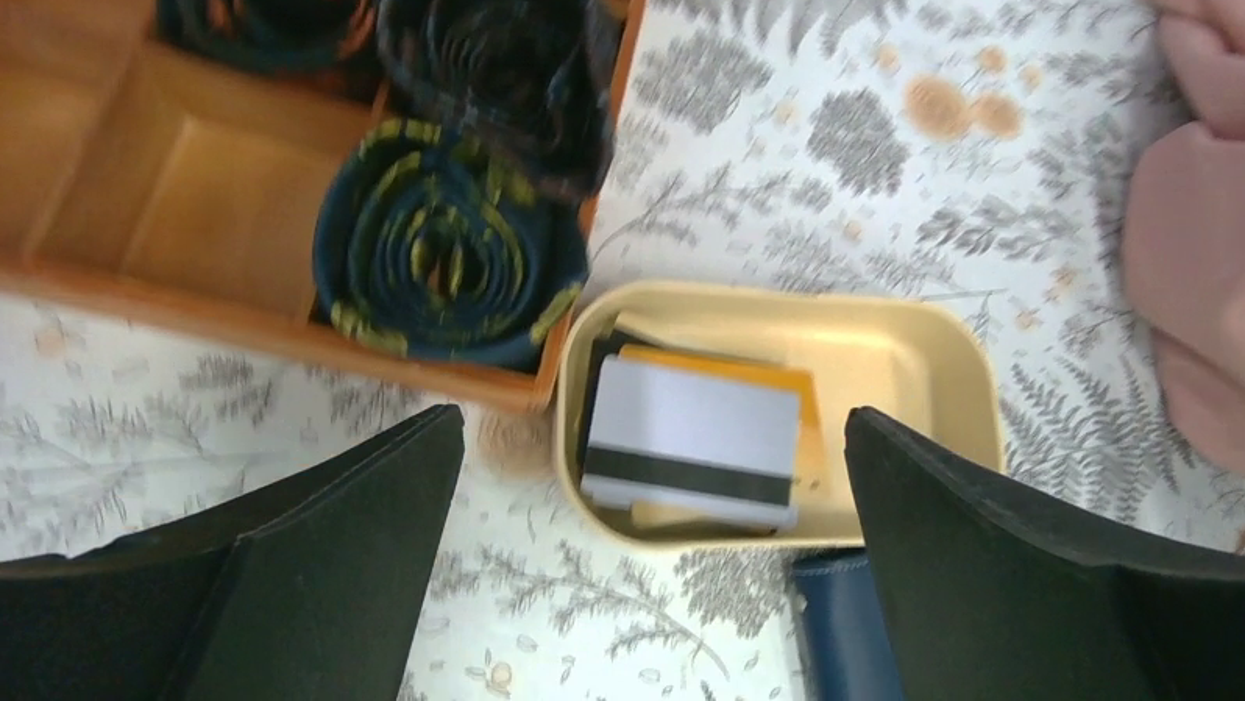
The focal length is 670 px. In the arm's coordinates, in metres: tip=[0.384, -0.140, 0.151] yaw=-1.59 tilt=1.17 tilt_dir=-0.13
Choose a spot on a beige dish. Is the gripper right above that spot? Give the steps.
Beige dish: pixel (893, 356)
Spot straight below the gripper: (583, 463)
Error right in the picture ≈ 0.150 m
Error up in the picture ≈ 0.056 m
Picture right, in the arm's axes = (cos(yaw), sin(yaw)) = (cos(-1.59), sin(-1.59)) = (-0.019, -1.000)
Picture up, in the arm's axes = (-sin(yaw), cos(yaw)) = (1.000, -0.019)
Move = error right · picture right + error up · picture up = 0.150 · (-0.019, -1.000) + 0.056 · (1.000, -0.019) = (0.053, -0.151) m
Target = tip + move = (0.384, -0.140) + (0.053, -0.151) = (0.437, -0.291) m
Distance to move = √(0.053² + (-0.151)²) = 0.160 m
Lined up (within 0.02 m)? 0.160 ≥ 0.02, so no
